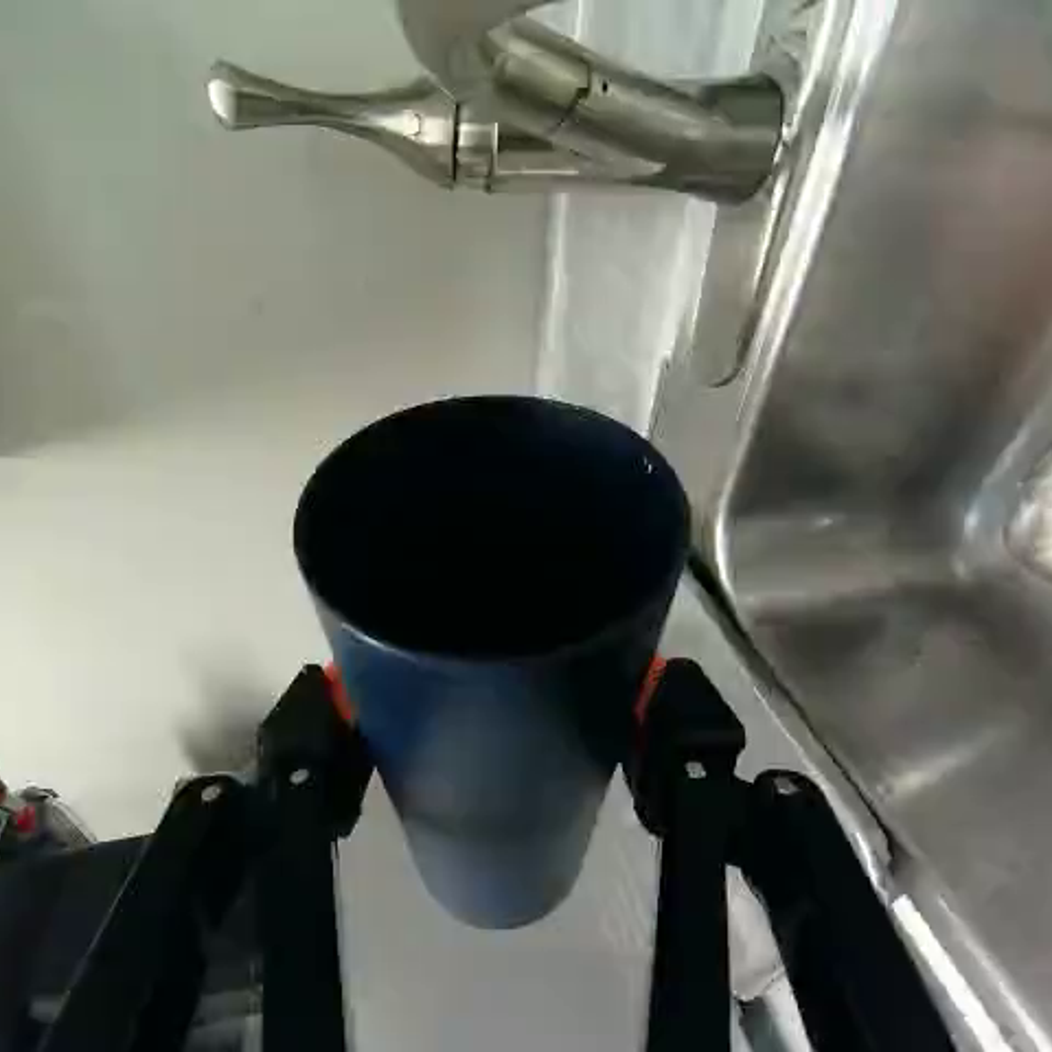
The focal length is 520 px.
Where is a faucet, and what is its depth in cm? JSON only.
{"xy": [520, 108], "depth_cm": 18.4}
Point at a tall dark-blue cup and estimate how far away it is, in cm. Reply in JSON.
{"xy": [489, 542], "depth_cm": 16.8}
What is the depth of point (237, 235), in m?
0.342
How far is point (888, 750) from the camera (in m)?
0.316
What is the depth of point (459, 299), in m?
0.395
